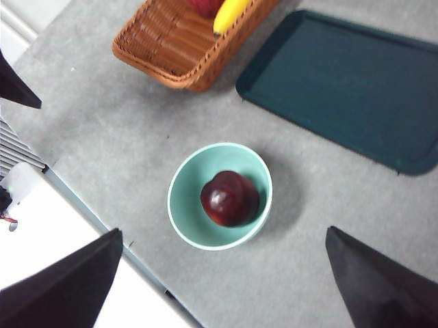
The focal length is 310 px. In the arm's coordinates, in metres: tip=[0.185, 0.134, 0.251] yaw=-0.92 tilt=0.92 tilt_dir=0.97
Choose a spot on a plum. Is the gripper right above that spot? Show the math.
Plum: at (227, 198)
Going straight down, the gripper lands at: (309, 292)
Offset right in the picture ~ -0.064 m
Offset up in the picture ~ 0.085 m
Picture right, in the arm's axes = (cos(yaw), sin(yaw)) = (cos(-0.92), sin(-0.92)) = (0.606, -0.796)
Picture up, in the arm's axes = (-sin(yaw), cos(yaw)) = (0.796, 0.606)
Move = offset right * picture right + offset up * picture up = -0.064 * (0.606, -0.796) + 0.085 * (0.796, 0.606) = (0.029, 0.102) m
Target = tip + move = (0.185, 0.134) + (0.029, 0.102) = (0.214, 0.236) m
Distance to move = sqrt(0.029**2 + 0.102**2) = 0.106 m
Lined up (within 0.02 m)? 0.106 >= 0.02, so no
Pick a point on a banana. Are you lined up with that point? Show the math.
Banana: at (229, 15)
Going straight down, the gripper lands at: (309, 292)
Offset right in the picture ~ -0.058 m
Offset up in the picture ~ 0.357 m
Picture right, in the arm's axes = (cos(yaw), sin(yaw)) = (cos(-0.92), sin(-0.92)) = (0.606, -0.796)
Picture up, in the arm's axes = (-sin(yaw), cos(yaw)) = (0.796, 0.606)
Move = offset right * picture right + offset up * picture up = -0.058 * (0.606, -0.796) + 0.357 * (0.796, 0.606) = (0.249, 0.263) m
Target = tip + move = (0.185, 0.134) + (0.249, 0.263) = (0.434, 0.397) m
Distance to move = sqrt(0.249**2 + 0.263**2) = 0.362 m
Lined up (within 0.02 m)? 0.362 >= 0.02, so no
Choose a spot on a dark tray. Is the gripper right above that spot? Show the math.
Dark tray: at (342, 82)
Going straight down, the gripper lands at: (309, 292)
Offset right in the picture ~ 0.070 m
Offset up in the picture ~ 0.241 m
Picture right, in the arm's axes = (cos(yaw), sin(yaw)) = (cos(-0.92), sin(-0.92)) = (0.606, -0.796)
Picture up, in the arm's axes = (-sin(yaw), cos(yaw)) = (0.796, 0.606)
Move = offset right * picture right + offset up * picture up = 0.070 * (0.606, -0.796) + 0.241 * (0.796, 0.606) = (0.234, 0.090) m
Target = tip + move = (0.185, 0.134) + (0.234, 0.090) = (0.419, 0.224) m
Distance to move = sqrt(0.234**2 + 0.090**2) = 0.251 m
Lined up (within 0.02 m)? 0.251 >= 0.02, so no
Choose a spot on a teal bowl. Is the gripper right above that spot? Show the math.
Teal bowl: at (181, 205)
Going straight down, the gripper lands at: (309, 292)
Offset right in the picture ~ -0.133 m
Offset up in the picture ~ 0.095 m
Picture right, in the arm's axes = (cos(yaw), sin(yaw)) = (cos(-0.92), sin(-0.92)) = (0.606, -0.796)
Picture up, in the arm's axes = (-sin(yaw), cos(yaw)) = (0.796, 0.606)
Move = offset right * picture right + offset up * picture up = -0.133 * (0.606, -0.796) + 0.095 * (0.796, 0.606) = (-0.005, 0.163) m
Target = tip + move = (0.185, 0.134) + (-0.005, 0.163) = (0.180, 0.297) m
Distance to move = sqrt((-0.005)**2 + 0.163**2) = 0.163 m
Lined up (within 0.02 m)? 0.163 >= 0.02, so no
